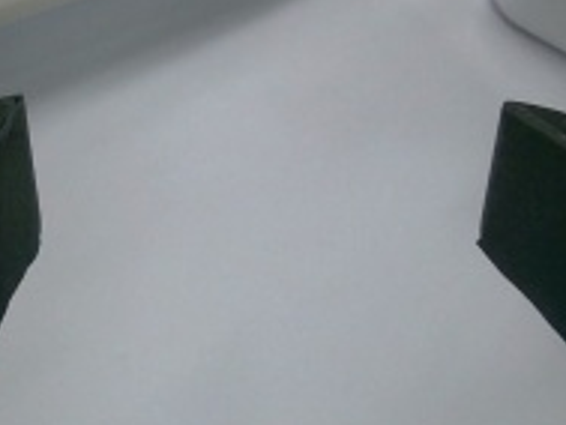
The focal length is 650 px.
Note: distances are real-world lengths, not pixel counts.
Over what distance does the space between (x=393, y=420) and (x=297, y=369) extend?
4.2 cm

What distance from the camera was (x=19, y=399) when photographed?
207 millimetres

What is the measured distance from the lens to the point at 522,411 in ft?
0.944

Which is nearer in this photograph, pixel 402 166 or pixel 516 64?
pixel 402 166

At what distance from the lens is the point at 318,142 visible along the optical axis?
12.44 inches

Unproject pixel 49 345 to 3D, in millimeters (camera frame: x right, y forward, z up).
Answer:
(-80, 219, -45)

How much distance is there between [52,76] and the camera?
27.2cm

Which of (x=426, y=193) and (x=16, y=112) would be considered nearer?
(x=16, y=112)

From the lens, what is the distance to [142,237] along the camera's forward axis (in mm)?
253

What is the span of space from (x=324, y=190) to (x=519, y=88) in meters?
0.172

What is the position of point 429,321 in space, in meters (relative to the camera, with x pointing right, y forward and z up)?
(0.062, 0.290, -0.046)

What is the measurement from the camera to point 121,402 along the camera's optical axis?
221 mm

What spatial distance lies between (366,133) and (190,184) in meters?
0.104

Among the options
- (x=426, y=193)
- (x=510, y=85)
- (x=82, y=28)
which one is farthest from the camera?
(x=510, y=85)

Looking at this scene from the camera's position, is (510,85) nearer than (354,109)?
No

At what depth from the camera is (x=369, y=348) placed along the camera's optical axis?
27.2 cm

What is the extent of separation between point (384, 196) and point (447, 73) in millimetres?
110

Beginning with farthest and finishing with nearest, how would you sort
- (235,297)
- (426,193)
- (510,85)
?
(510,85) → (426,193) → (235,297)

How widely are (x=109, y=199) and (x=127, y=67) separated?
0.232 feet

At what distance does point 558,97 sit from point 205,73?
0.767 ft

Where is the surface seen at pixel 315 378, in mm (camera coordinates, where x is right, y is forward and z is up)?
(12, 255, -63)

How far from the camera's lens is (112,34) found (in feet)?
0.972

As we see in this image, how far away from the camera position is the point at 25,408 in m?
0.207
